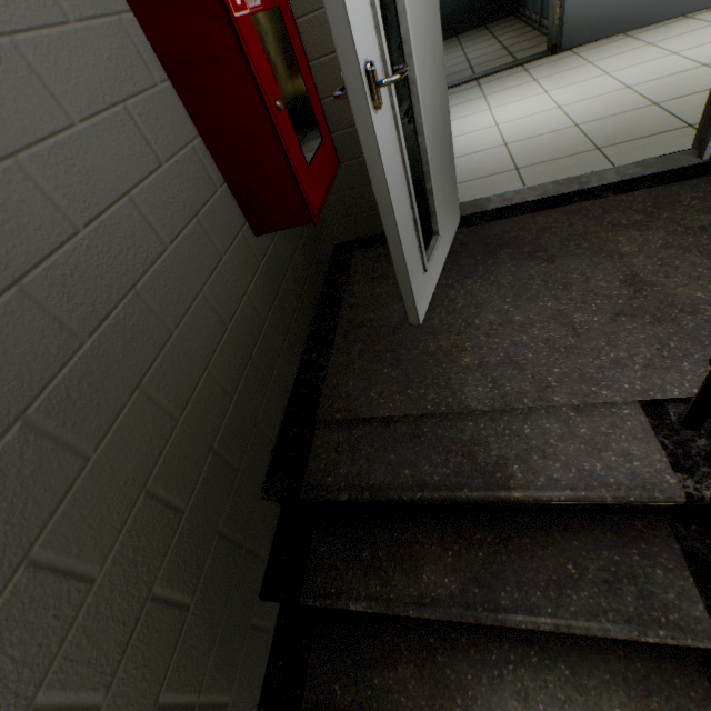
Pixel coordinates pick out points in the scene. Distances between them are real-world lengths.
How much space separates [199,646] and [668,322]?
1.92 m

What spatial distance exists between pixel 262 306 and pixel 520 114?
3157 millimetres

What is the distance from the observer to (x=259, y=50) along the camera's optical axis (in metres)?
1.16

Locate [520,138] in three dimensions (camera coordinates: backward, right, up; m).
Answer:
(-2.85, 1.32, 1.74)

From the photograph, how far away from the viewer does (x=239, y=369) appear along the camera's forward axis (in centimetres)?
134

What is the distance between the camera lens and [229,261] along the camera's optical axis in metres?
1.35

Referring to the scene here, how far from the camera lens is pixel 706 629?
919mm

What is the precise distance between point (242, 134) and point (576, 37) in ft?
15.4

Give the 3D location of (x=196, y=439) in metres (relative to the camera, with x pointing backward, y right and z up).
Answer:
(-1.09, -0.49, -0.26)

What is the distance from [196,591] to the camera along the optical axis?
1027 millimetres

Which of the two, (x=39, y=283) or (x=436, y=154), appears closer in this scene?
(x=39, y=283)

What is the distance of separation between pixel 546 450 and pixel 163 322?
1.25 metres

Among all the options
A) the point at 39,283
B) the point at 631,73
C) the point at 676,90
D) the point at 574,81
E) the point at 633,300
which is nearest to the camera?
the point at 39,283

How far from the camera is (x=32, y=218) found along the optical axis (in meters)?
0.74

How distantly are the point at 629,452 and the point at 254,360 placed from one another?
133 cm

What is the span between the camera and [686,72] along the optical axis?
2752 millimetres

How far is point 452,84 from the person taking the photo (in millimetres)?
4430

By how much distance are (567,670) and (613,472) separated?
608mm

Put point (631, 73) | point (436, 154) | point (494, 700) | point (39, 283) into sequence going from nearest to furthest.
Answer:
point (39, 283), point (494, 700), point (436, 154), point (631, 73)

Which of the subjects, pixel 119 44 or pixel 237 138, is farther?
pixel 237 138

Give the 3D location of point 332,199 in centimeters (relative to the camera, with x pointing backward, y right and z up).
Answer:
(-234, -15, 103)

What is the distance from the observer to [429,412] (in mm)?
1396

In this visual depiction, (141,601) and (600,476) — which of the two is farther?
(600,476)
